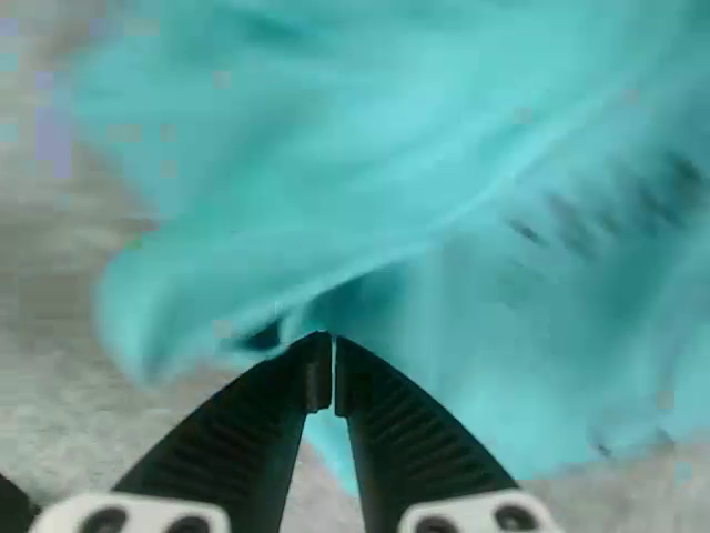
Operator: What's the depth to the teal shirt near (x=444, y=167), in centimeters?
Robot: 12.5 centimeters
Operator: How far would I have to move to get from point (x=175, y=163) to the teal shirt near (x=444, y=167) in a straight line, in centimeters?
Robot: 7.2 centimeters
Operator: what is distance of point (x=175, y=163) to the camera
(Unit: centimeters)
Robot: 13.6 centimeters
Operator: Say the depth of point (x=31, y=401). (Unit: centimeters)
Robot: 19.2 centimeters
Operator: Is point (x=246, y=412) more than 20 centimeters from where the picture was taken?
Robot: no
